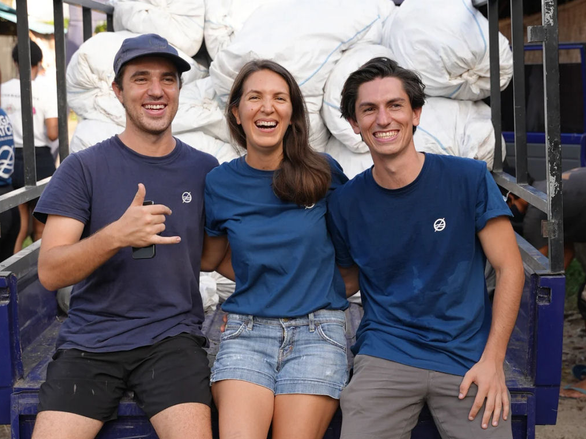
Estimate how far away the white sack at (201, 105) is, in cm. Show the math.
Edges: (209, 76), (209, 135)
Physical size ≈ 29.6 cm
Size in pixels = 135 - 76 = 59 px
Focal length ≈ 750 px
Distance from the camera = focal length * physical size / size in pixels = 750 * 29.6 / 59 = 376.3 cm
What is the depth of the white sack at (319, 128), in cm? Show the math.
Edges: (319, 110), (321, 151)
Physical size ≈ 20.4 cm
Size in pixels = sqrt((321 - 319)^2 + (151 - 110)^2) = 41 px
Distance from the camera = focal length * physical size / size in pixels = 750 * 20.4 / 41 = 373.2 cm
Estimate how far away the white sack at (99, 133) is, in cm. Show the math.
Edges: (69, 150), (124, 127)
Physical size ≈ 29.3 cm
Size in pixels = sqrt((124 - 69)^2 + (150 - 127)^2) = 60 px
Distance from the camera = focal length * physical size / size in pixels = 750 * 29.3 / 60 = 366.2 cm
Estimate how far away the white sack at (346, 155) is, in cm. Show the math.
Edges: (330, 137), (361, 172)
Physical size ≈ 22.7 cm
Size in pixels = sqrt((361 - 330)^2 + (172 - 137)^2) = 47 px
Distance from the camera = focal length * physical size / size in pixels = 750 * 22.7 / 47 = 362.2 cm
